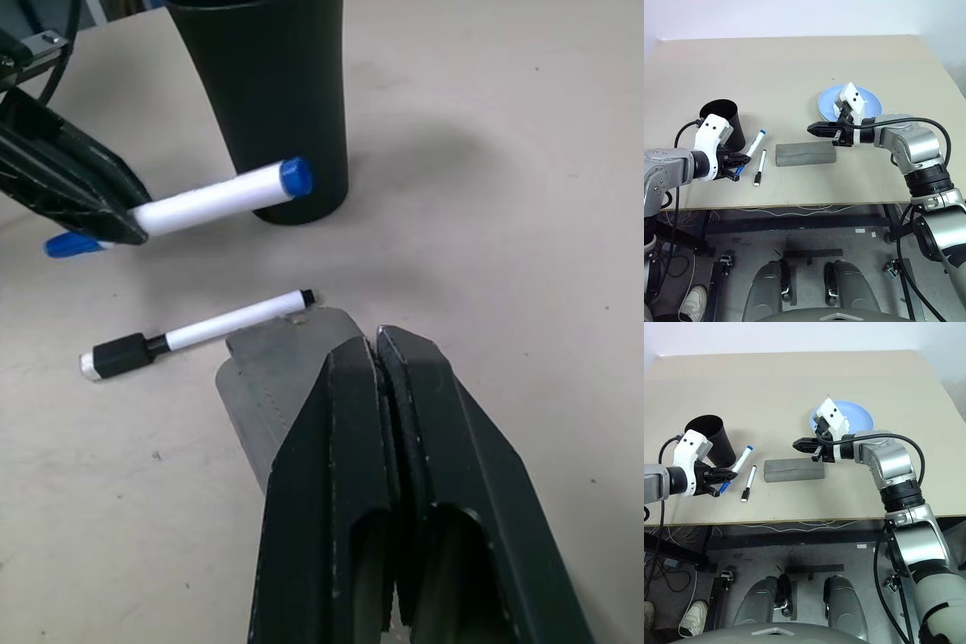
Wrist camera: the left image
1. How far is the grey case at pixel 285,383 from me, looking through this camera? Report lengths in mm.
The range from the camera to the grey case at pixel 285,383 is 184 millimetres.
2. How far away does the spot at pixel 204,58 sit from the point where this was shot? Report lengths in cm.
The spot at pixel 204,58 appears at a camera distance of 22.6 centimetres.
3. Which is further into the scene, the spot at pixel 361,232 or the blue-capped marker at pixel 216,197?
Between the spot at pixel 361,232 and the blue-capped marker at pixel 216,197, the greater distance from the camera belongs to the spot at pixel 361,232.
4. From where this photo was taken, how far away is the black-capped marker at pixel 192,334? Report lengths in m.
The camera sees the black-capped marker at pixel 192,334 at a depth of 0.246 metres.
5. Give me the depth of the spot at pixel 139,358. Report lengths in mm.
Looking through the camera, the spot at pixel 139,358 is about 240 millimetres away.
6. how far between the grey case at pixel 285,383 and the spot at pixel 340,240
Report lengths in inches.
Measured point to point, the grey case at pixel 285,383 and the spot at pixel 340,240 are 4.7 inches apart.
